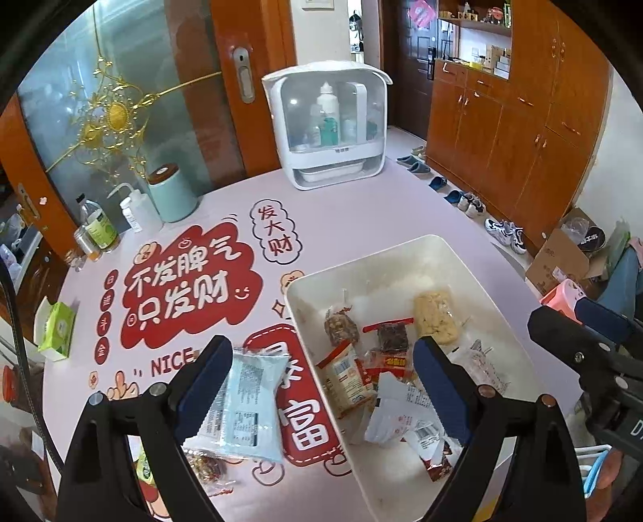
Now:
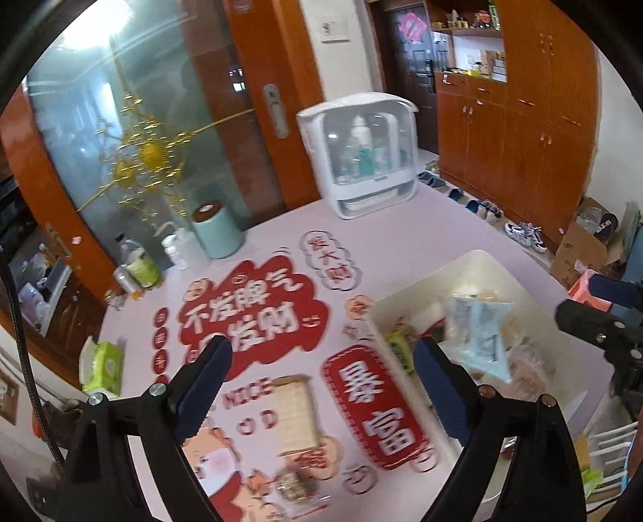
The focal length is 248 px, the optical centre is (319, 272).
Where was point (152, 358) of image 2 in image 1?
[98, 320]
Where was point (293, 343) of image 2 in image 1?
[221, 315]
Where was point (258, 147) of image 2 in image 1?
[222, 110]
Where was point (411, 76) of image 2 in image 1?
[412, 62]
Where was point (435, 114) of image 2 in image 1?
[429, 100]
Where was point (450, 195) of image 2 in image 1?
[432, 183]
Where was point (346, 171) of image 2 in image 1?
[307, 140]
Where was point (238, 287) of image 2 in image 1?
[182, 252]
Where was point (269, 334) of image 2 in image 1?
[201, 302]
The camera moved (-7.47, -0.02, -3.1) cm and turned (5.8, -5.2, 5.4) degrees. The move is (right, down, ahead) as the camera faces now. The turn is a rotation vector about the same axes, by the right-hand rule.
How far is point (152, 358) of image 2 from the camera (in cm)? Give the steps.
In image 1: (98, 320)
Lens distortion: too large to triangulate
Estimated depth ≈ 44.6 cm
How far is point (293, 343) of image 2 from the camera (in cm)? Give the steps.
In image 1: (221, 315)
Lens distortion: too large to triangulate
Estimated depth ≈ 42.1 cm
